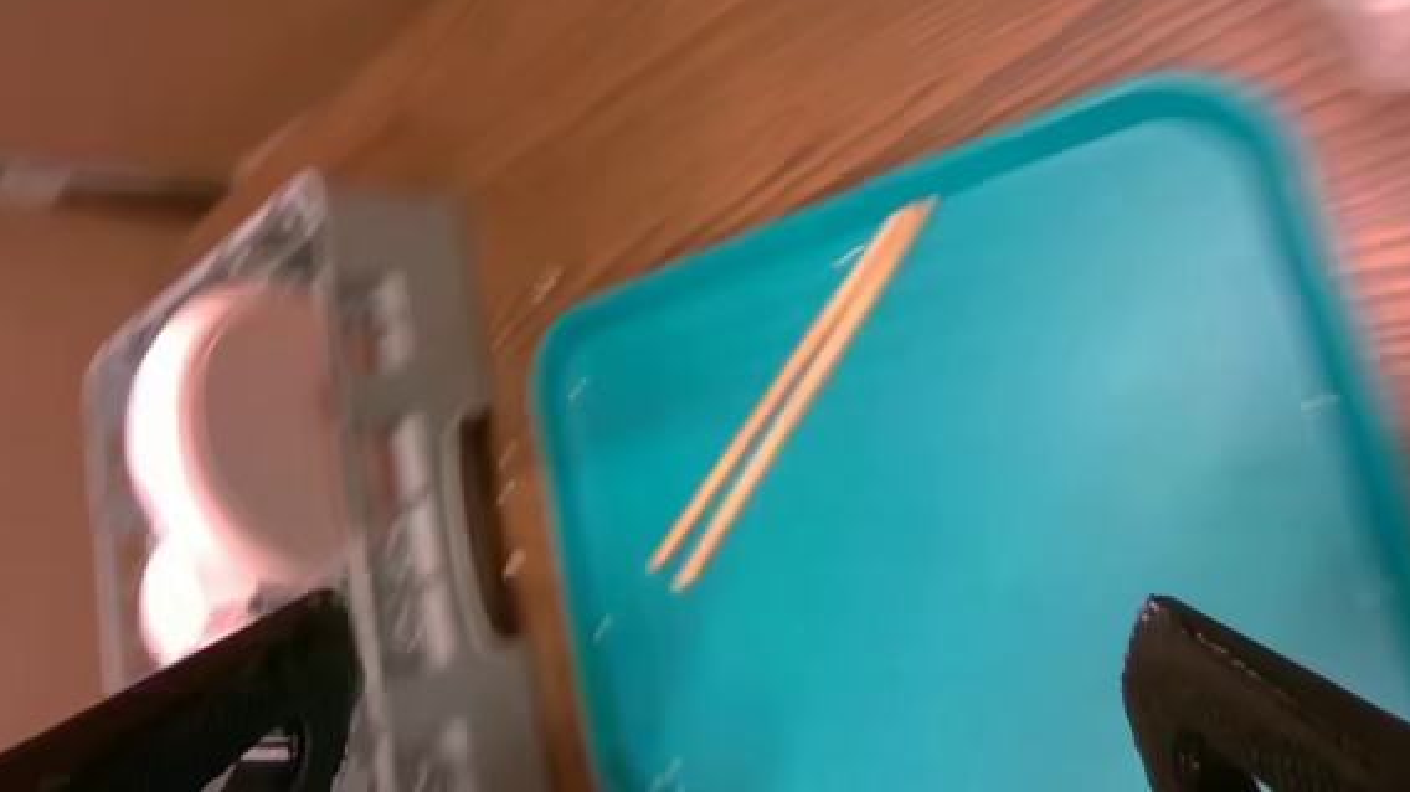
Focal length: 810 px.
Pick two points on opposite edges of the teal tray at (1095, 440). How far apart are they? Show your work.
Physical size ≈ 40.9 cm
Edges: (557, 540), (1380, 407)
Size in pixels = √((1380 − 557)² + (540 − 407)²) = 834 px
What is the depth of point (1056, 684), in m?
0.33
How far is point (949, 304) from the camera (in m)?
0.36
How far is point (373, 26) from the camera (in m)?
0.65
